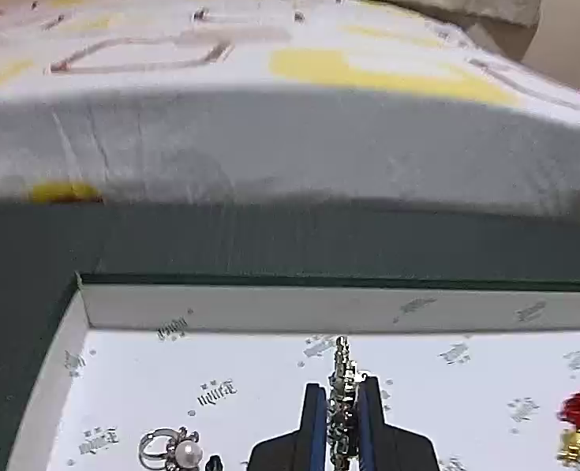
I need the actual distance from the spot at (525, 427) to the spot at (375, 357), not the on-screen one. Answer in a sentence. The segment joining the spot at (525, 427) and the spot at (375, 357) has a length of 8.4 centimetres.
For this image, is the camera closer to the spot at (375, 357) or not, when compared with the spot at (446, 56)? Yes
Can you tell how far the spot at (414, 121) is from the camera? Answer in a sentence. The image puts the spot at (414, 121) at a depth of 42.2 centimetres.
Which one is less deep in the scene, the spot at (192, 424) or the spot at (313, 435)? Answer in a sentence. For the spot at (192, 424) versus the spot at (313, 435), closer to the camera is the spot at (313, 435).
